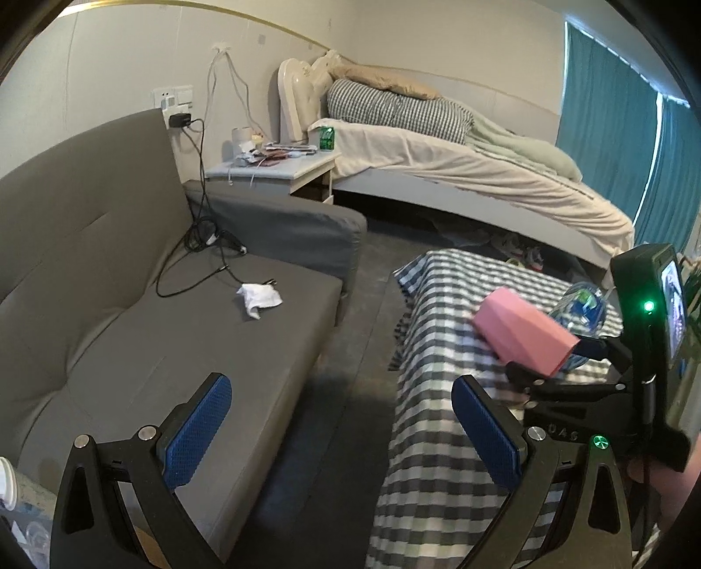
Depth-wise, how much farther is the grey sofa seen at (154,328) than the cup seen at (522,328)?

0.284 m

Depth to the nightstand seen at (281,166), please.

0.839 m

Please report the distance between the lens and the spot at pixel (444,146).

1.063 m

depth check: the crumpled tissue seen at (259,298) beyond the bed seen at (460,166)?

No

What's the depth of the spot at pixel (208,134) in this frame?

0.795 m

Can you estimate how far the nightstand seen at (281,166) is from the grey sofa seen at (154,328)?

0.665 m

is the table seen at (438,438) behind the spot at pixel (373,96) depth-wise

No

